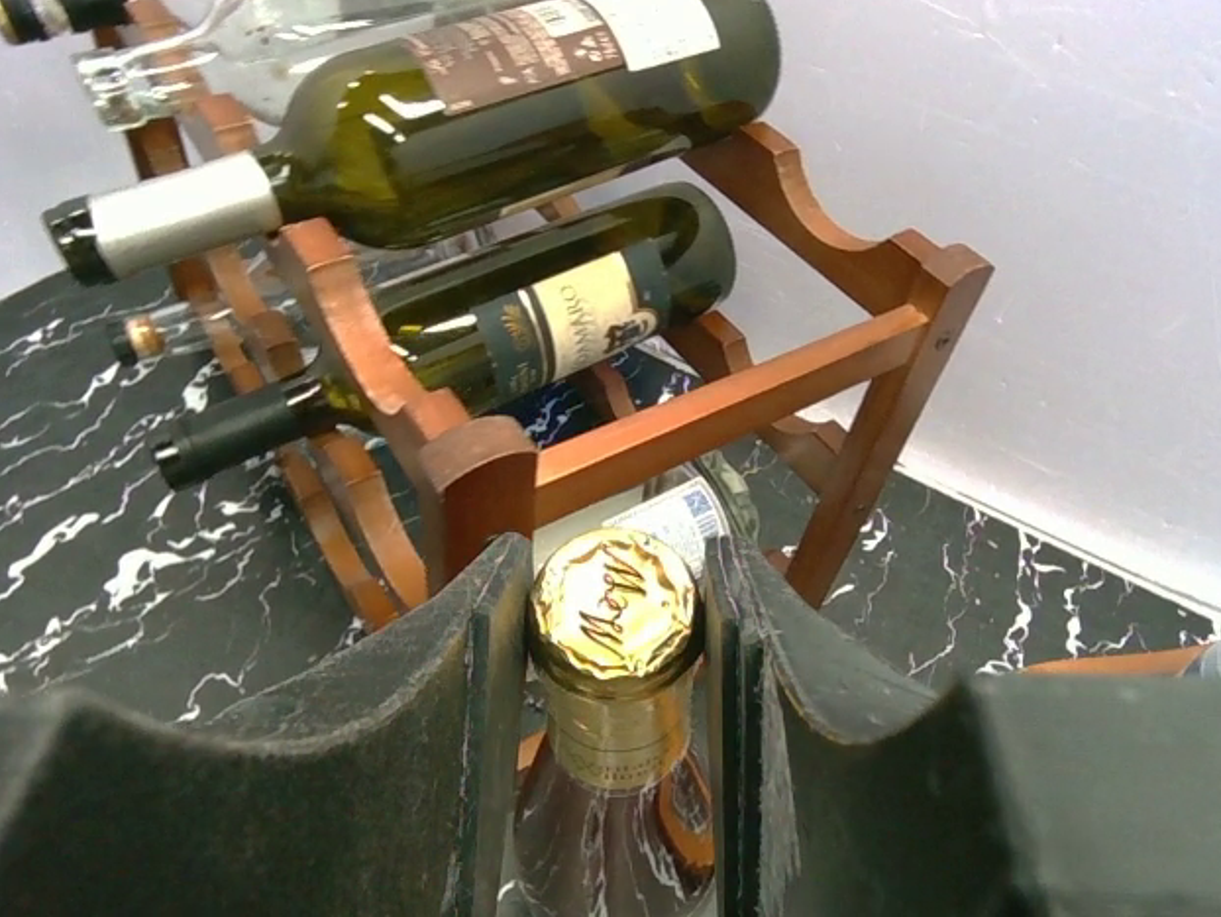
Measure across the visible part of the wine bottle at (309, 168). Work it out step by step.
True size: about 28.6 cm
Edge pixels: (54, 239), (775, 40)
Size in pixels = sqrt((775 - 54)^2 + (239 - 40)^2) = 748 px
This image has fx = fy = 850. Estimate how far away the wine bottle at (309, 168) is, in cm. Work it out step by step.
Distance = focal length * true size / size in pixels = 850 * 28.6 / 748 = 32.5 cm
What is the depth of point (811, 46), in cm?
50.9
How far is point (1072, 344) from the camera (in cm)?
54.2
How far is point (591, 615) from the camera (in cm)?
12.9
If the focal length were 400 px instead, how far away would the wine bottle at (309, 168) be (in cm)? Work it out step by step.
Distance = focal length * true size / size in pixels = 400 * 28.6 / 748 = 15.3 cm
